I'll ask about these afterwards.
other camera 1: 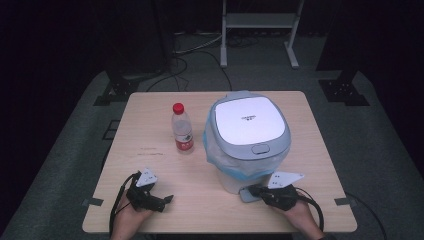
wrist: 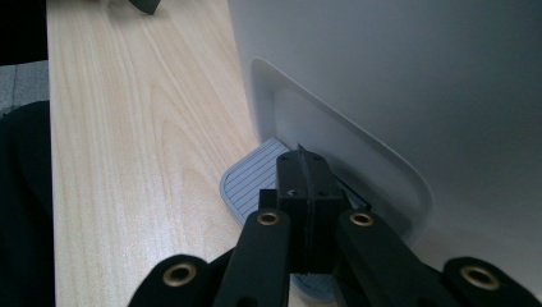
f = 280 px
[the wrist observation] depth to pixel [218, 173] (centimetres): 15.5
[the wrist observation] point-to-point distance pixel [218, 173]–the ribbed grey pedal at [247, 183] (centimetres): 5.2
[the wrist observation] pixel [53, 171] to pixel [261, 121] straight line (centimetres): 13.2
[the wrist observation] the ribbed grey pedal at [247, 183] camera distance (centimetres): 10.6
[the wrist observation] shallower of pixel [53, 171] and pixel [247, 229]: pixel [247, 229]
